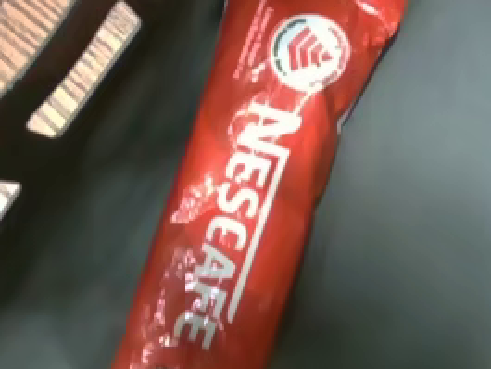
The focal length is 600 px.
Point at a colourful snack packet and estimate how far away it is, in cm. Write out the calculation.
Location: (312, 17)
Opposite edges: (161, 228), (296, 273)
Apparent size = sqrt((296 - 161)^2 + (273 - 228)^2) = 142 px
Real size: about 2.7 cm
Distance = focal length * real size / apparent size = 600 * 2.7 / 142 = 11.4 cm
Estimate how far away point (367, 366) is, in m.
0.122
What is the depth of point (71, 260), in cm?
12.5
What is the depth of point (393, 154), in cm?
12.1
